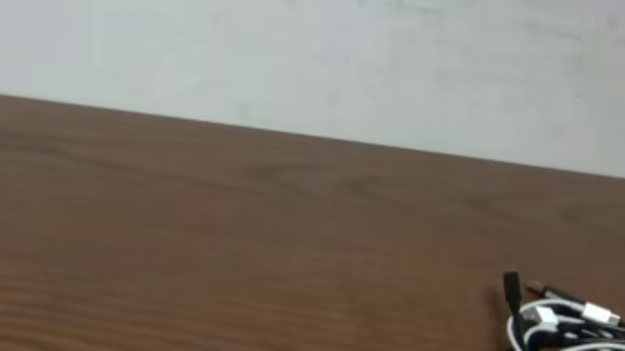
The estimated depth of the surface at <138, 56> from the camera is 60.3 centimetres.
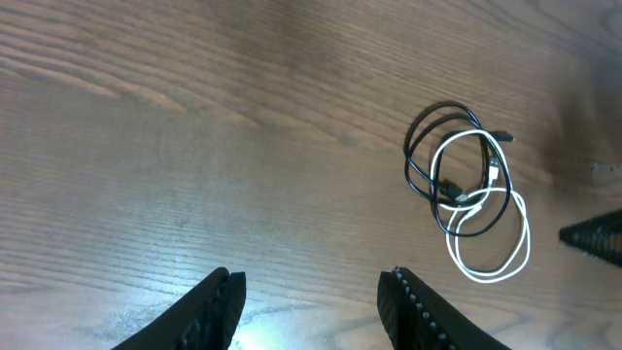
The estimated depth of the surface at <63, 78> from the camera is 28.5 centimetres.
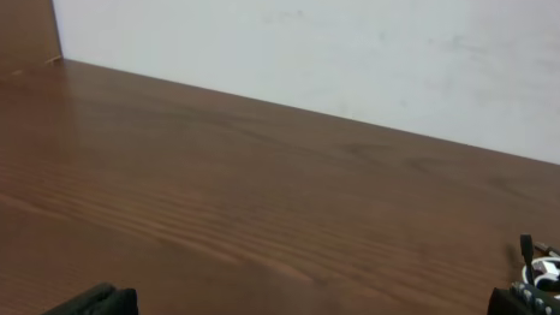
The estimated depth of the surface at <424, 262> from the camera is 35.1 centimetres.
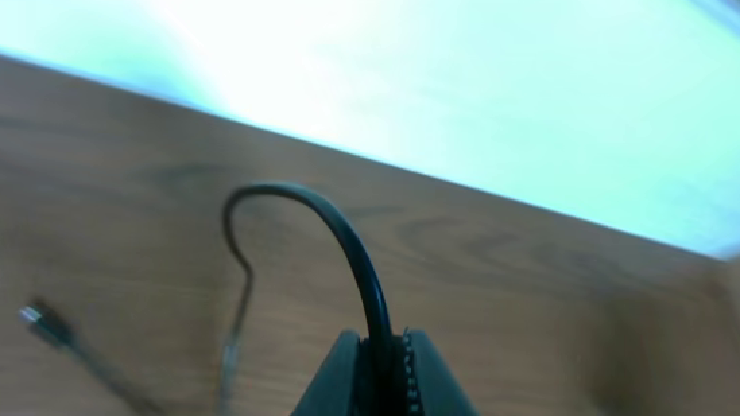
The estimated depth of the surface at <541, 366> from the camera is 55.9 centimetres.
